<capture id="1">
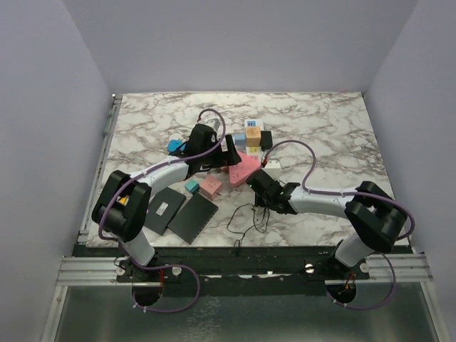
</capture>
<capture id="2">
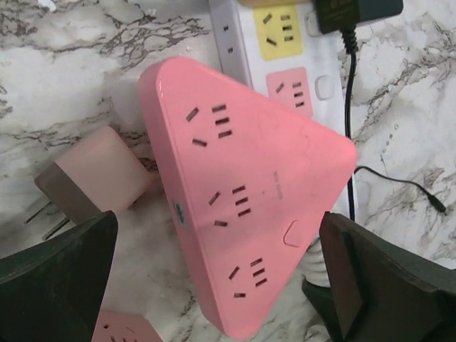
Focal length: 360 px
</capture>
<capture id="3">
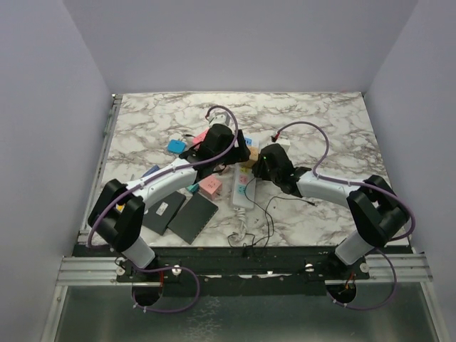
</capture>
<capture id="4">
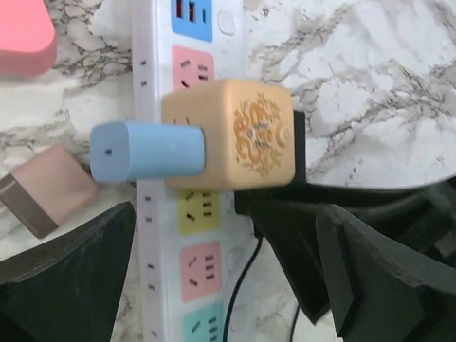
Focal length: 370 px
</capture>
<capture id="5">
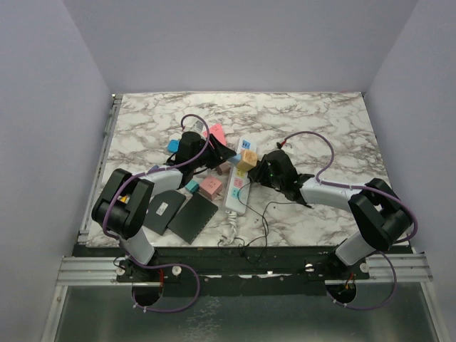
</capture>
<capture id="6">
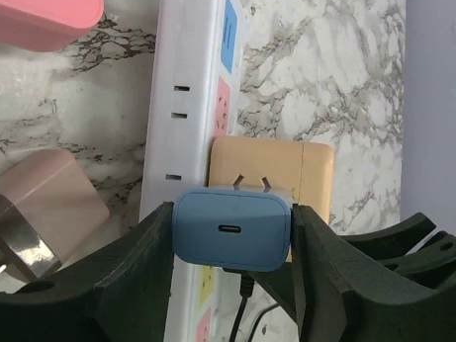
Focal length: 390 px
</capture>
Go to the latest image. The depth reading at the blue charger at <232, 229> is 0.137 m.
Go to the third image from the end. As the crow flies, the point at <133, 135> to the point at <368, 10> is 0.310 m.
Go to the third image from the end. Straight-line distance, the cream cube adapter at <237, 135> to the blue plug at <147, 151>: 0.044 m.
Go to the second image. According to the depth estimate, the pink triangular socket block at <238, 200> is 0.177 m from the camera.
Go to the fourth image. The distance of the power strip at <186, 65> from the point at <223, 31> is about 0.039 m.
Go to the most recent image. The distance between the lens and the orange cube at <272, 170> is 0.176 m.
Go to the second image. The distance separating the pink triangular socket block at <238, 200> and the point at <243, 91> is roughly 0.053 m.
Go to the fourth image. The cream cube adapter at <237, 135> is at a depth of 0.181 m.
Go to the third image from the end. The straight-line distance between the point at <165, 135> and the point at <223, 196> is 0.090 m.
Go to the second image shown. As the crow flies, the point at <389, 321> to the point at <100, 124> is 0.172 m.
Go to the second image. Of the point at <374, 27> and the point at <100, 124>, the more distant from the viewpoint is the point at <374, 27>.
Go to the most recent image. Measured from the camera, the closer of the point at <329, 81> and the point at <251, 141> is the point at <251, 141>.
